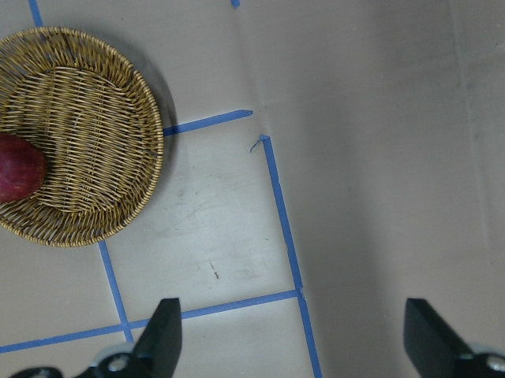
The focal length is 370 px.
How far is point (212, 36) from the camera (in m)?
0.429
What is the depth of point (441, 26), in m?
0.415
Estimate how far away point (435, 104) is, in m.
0.430
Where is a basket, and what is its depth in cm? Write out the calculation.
Position in the image: (74, 98)
Endpoints: (81, 32), (81, 245)
Span in pixels = 245 - 32 = 213 px
True span ≈ 24.3 cm
Depth = focal length · true span / span in pixels = 370 · 24.3 / 213 = 42.2 cm
